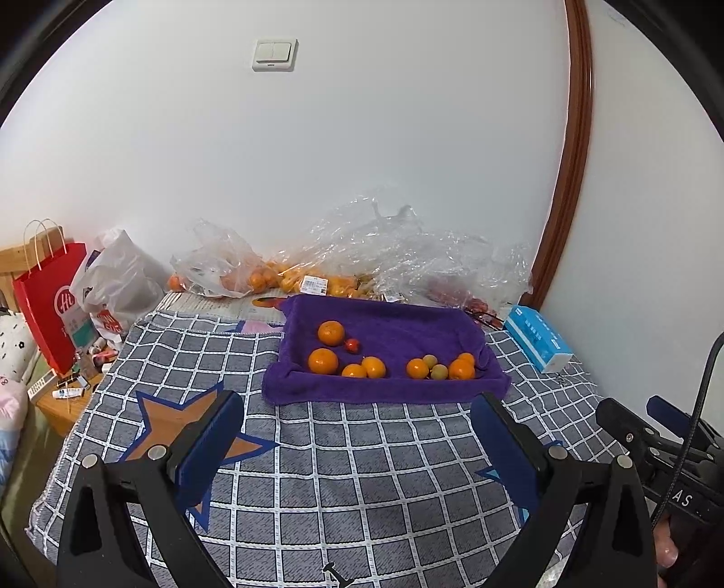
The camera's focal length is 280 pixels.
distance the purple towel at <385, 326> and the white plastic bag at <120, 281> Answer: 56.5 centimeters
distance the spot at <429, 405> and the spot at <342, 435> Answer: 13.6 centimeters
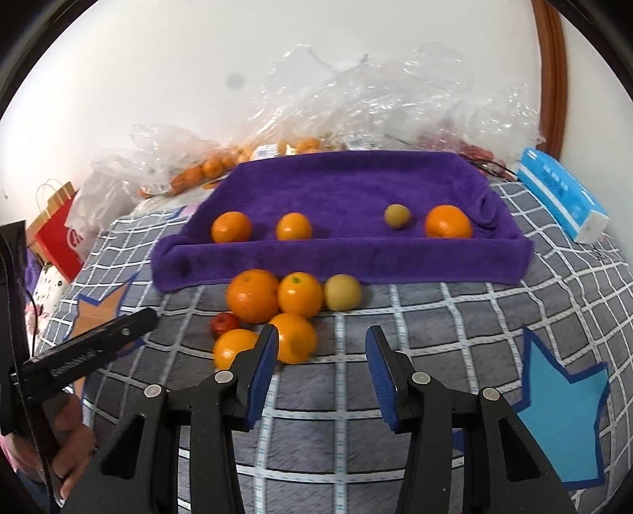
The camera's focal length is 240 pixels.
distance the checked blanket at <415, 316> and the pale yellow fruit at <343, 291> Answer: 5.6 centimeters
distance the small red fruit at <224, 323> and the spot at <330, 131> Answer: 35.2 centimeters
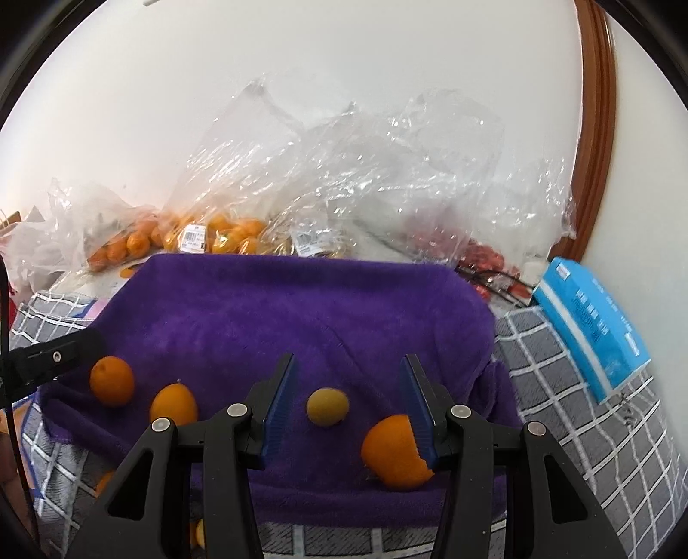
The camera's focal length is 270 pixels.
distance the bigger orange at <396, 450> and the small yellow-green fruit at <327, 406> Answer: 5.1 centimeters
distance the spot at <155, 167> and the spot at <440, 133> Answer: 43.0 centimeters
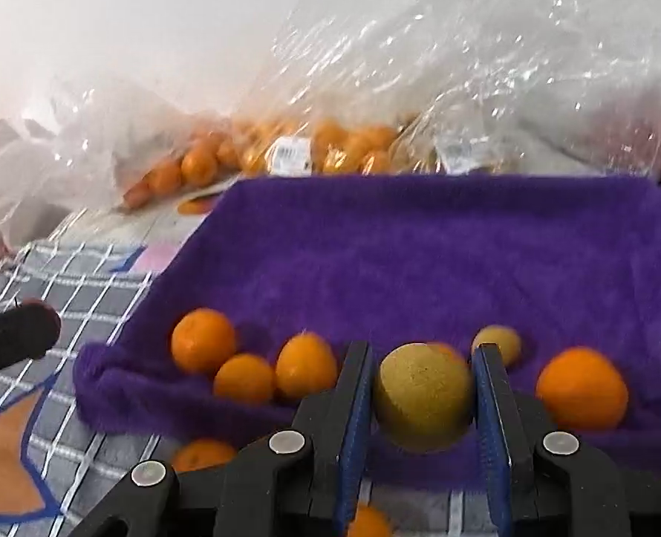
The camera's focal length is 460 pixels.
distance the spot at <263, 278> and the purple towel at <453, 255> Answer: 13.4 centimeters
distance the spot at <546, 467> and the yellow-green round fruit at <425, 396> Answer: 3.6 centimeters
